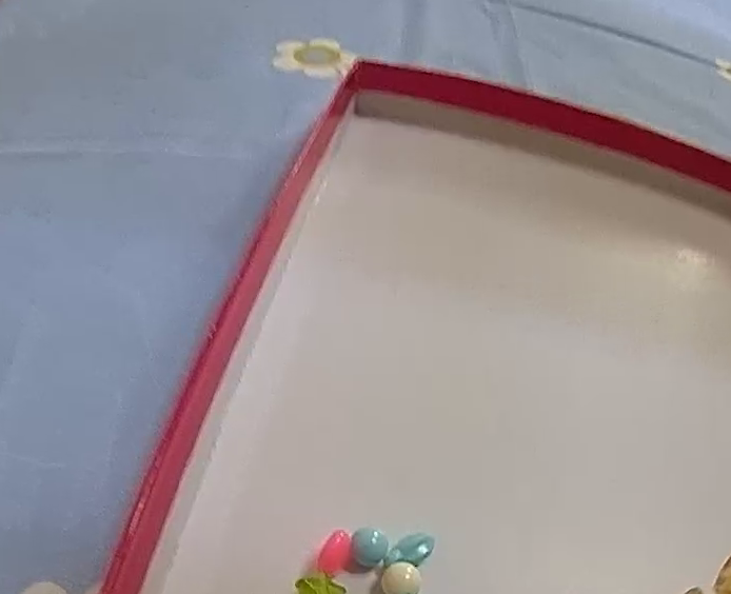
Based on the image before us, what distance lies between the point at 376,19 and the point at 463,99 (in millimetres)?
123

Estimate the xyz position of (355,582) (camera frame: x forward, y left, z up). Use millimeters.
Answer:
(144, 3, -68)

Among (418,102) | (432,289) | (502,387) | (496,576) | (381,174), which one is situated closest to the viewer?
(496,576)

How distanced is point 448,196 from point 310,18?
18.4 cm

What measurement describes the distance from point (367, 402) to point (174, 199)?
0.387ft

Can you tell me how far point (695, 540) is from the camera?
6.41 inches

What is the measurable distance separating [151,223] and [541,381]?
0.493 feet

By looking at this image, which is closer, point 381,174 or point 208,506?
point 208,506

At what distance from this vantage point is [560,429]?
0.19 metres

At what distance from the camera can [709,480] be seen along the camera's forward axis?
0.584 feet

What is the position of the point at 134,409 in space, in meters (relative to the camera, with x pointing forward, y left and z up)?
(0.177, 0.067, -0.030)

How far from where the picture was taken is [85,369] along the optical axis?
0.610ft

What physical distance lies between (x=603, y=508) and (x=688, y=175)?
19.3cm

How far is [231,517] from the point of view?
15.5 centimetres

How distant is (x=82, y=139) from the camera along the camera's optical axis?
0.900 ft

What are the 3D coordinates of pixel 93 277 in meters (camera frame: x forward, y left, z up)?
(0.214, 0.094, 0.010)

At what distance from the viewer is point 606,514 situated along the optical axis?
0.17 metres

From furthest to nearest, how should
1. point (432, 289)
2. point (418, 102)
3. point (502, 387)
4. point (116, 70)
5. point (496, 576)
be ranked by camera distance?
1. point (116, 70)
2. point (418, 102)
3. point (432, 289)
4. point (502, 387)
5. point (496, 576)

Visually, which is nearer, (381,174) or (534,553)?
(534,553)

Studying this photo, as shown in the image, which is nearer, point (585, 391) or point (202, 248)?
point (585, 391)

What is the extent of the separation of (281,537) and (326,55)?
268mm

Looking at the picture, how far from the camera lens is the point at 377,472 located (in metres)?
0.17

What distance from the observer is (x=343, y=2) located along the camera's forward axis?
39.4 centimetres
